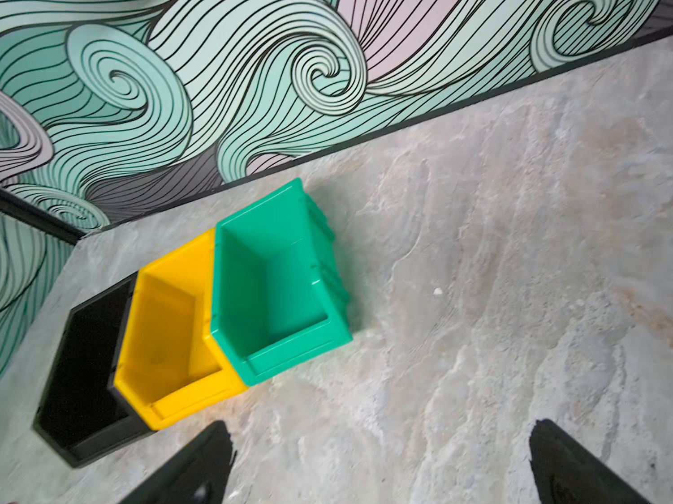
Operator: From the TCP, which is closer: the green plastic bin located at column 281, row 297 or the yellow bin located at column 176, row 375? Use a full sentence.
Robot: Between the green plastic bin located at column 281, row 297 and the yellow bin located at column 176, row 375, the end effector is closest to the green plastic bin.
Operator: Compute the lateral displacement of the black bin located at column 86, row 422 from the center of the fingertips. Use a full sentence.
Robot: The lateral offset of the black bin located at column 86, row 422 from the gripper fingertips is 34.1 cm to the left.
Operator: How far ahead, along the approach direction, is the black bin located at column 86, row 422 from the gripper fingers? Use a full sentence.
Robot: The forward distance from the fingertips along the gripper's axis to the black bin located at column 86, row 422 is 18.1 cm.
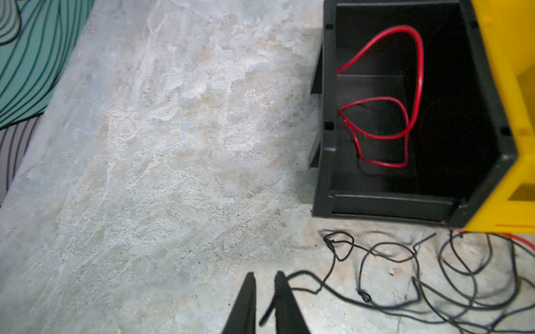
Operator: Compute the lateral displacement of the black bin located at column 463, row 154 from the center of the fingertips. Use a full sentence.
Robot: The lateral offset of the black bin located at column 463, row 154 from the gripper fingertips is 15.3 cm to the right.
Operator: How far ahead, along the approach direction, is the black bin located at column 463, row 154 from the gripper fingers? Use a full sentence.
Robot: The forward distance from the fingertips along the gripper's axis to the black bin located at column 463, row 154 is 6.9 cm.
